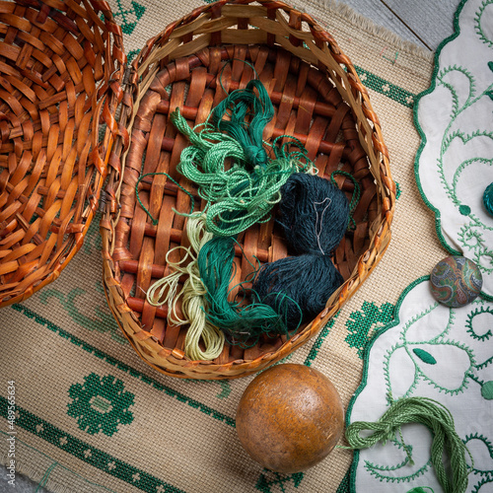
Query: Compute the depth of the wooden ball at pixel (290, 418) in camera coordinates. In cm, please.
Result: About 48.6 centimeters.
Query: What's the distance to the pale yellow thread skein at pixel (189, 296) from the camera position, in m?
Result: About 0.541 meters.
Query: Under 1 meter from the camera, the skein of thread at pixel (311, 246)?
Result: Yes.
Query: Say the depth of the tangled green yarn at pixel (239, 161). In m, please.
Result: About 0.559 meters.
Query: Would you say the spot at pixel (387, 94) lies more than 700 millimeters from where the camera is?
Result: No.
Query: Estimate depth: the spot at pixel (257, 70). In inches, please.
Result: About 22.4 inches.
